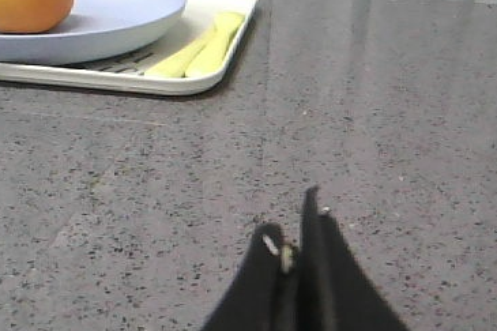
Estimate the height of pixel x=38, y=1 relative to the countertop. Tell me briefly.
Measured up from the countertop, pixel x=38, y=1 is at 4.0 centimetres.
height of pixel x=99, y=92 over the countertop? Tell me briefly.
Measured up from the countertop, pixel x=99, y=92 is at 0.0 centimetres.
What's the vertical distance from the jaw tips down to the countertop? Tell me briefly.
The fingertips are 9.9 centimetres off the countertop.
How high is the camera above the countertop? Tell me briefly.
The lens's height over the countertop is 17.2 centimetres.
